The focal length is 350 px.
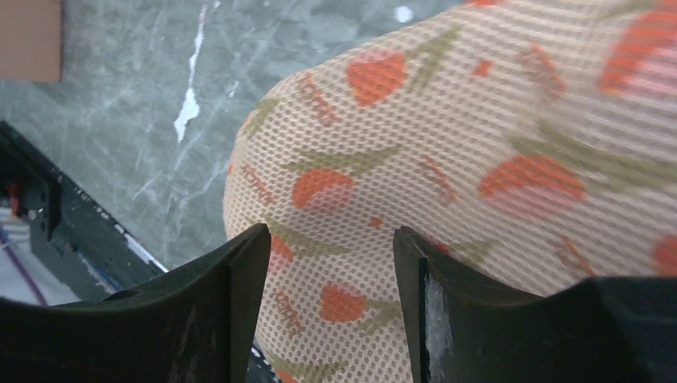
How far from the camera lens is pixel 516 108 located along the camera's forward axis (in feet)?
0.35

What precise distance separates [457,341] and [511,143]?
6.9 cm

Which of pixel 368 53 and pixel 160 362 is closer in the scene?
pixel 160 362

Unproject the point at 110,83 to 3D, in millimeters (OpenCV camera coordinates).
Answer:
(-175, -80, 256)

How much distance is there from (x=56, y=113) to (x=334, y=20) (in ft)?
0.95

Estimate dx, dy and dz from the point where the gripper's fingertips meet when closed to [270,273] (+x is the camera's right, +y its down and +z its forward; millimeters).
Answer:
(-29, 20, 12)

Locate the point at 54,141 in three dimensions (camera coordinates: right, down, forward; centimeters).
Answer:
(-26.8, -4.4, 31.6)

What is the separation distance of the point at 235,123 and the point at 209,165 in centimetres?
3.8

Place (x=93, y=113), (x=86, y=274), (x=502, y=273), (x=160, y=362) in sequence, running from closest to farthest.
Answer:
1. (x=160, y=362)
2. (x=502, y=273)
3. (x=93, y=113)
4. (x=86, y=274)

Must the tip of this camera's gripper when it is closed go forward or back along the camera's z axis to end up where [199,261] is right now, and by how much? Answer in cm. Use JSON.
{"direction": "back", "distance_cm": 4.8}

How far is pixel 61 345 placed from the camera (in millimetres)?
45

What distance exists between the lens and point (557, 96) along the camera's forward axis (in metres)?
0.10

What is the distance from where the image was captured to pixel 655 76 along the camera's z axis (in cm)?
8.6

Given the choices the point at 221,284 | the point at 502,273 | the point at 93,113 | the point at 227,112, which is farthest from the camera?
the point at 93,113

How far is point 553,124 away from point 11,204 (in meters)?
0.49

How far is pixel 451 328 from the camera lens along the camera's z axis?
0.07 metres

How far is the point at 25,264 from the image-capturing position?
1.299 ft

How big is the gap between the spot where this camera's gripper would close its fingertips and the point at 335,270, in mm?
16

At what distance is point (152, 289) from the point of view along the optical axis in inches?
3.13

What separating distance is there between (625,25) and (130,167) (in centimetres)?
29.9

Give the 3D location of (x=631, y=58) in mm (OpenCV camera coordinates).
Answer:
(74, -34, 89)

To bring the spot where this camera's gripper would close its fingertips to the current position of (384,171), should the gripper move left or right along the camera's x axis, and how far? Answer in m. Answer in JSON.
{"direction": "right", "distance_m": 0.021}

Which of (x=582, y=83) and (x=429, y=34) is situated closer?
(x=582, y=83)

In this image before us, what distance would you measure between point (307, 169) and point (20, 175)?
14.29 inches

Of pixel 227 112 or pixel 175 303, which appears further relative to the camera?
pixel 227 112

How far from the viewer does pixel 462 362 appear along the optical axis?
0.06 metres

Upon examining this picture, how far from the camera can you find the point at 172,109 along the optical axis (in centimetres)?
23.0
